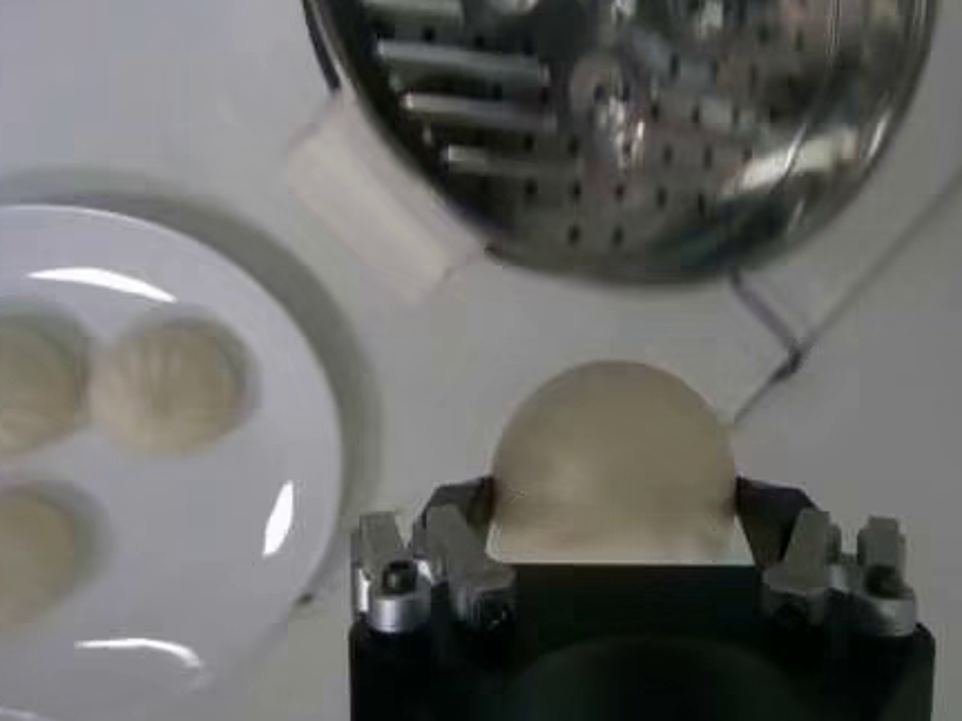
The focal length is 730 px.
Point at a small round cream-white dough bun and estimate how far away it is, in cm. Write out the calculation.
Location: (164, 393)
Opposite edges: (92, 406), (240, 373)
Span in the image = sqrt((240 - 92)^2 + (406 - 373)^2) = 152 px
Real span ≈ 9.2 cm
Depth = focal length * real span / span in the image = 730 * 9.2 / 152 = 44.2 cm
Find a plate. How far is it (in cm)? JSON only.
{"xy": [213, 521], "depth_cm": 48.7}
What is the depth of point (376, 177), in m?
0.346
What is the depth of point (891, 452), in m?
0.641
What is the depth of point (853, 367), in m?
0.633
